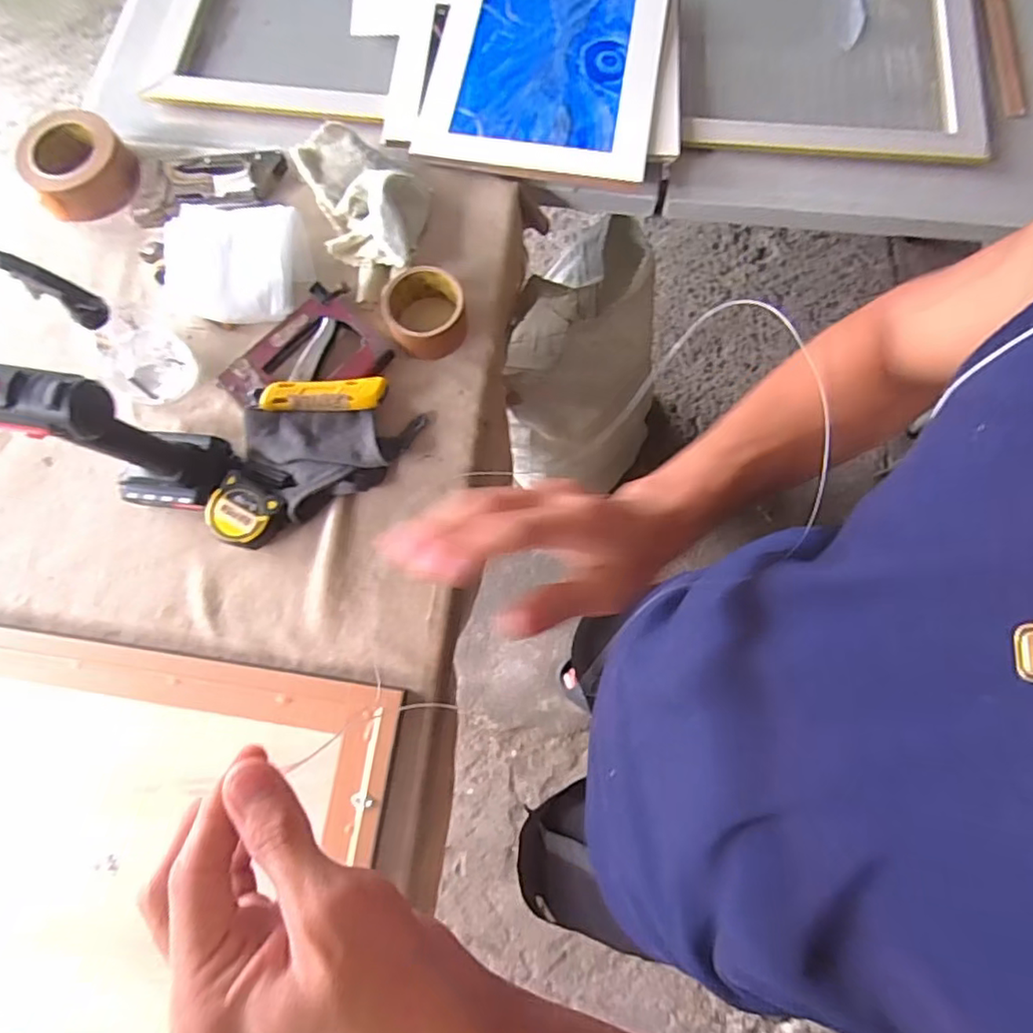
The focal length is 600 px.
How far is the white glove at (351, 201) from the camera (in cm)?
70.1
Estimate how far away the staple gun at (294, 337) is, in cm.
66.2
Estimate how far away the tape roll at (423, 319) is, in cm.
65.7
